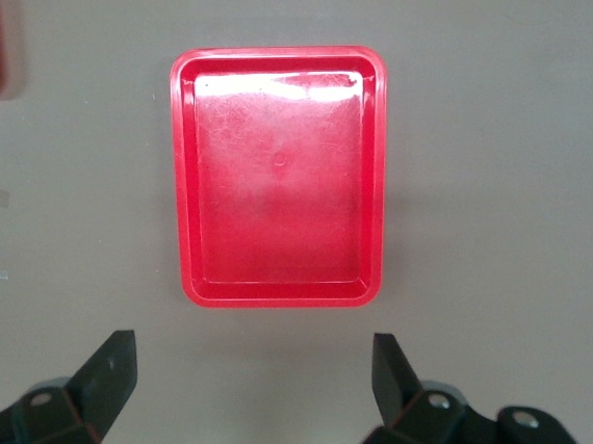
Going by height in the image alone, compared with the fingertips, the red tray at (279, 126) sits higher.
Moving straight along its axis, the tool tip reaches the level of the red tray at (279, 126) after 37.7cm.
